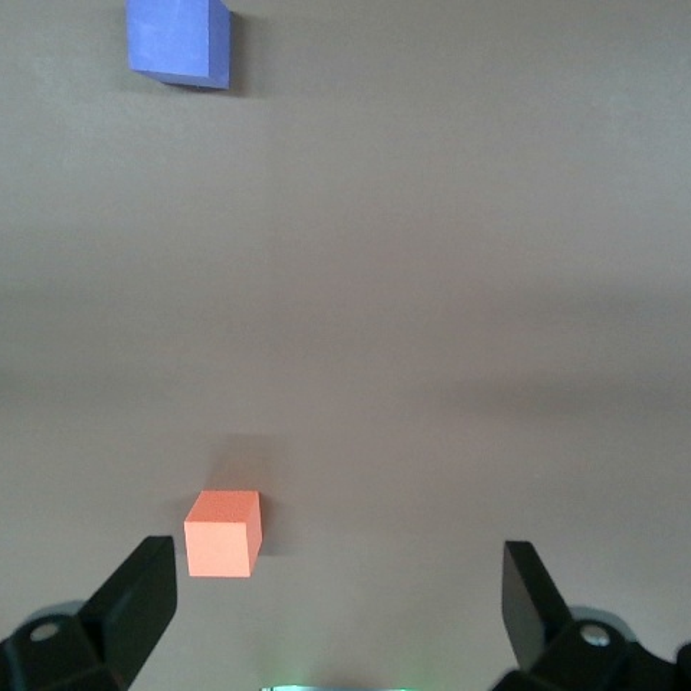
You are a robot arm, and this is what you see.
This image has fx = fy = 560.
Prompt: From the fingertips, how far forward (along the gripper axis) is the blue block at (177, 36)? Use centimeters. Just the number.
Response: 27.5

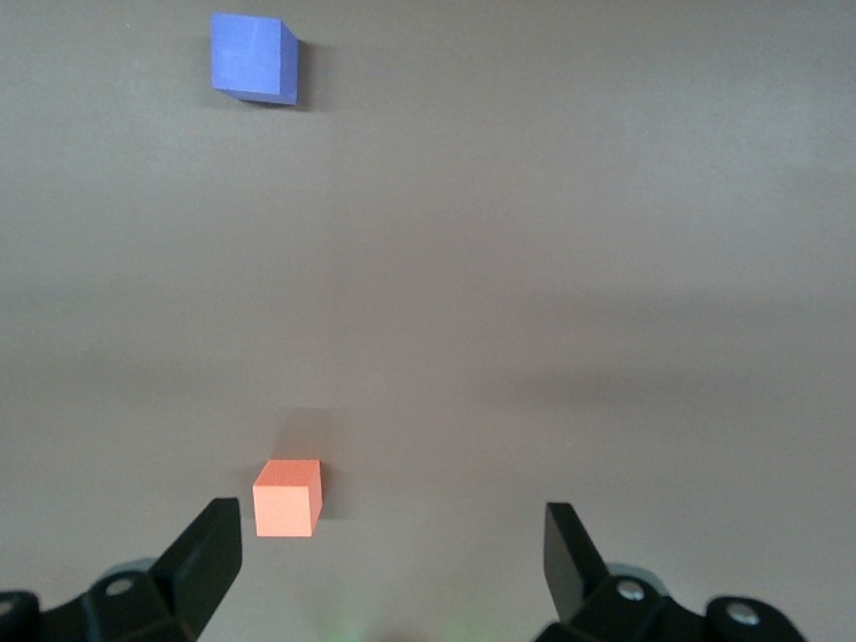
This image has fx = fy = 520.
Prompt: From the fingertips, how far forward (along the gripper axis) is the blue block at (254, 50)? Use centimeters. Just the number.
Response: 31.2

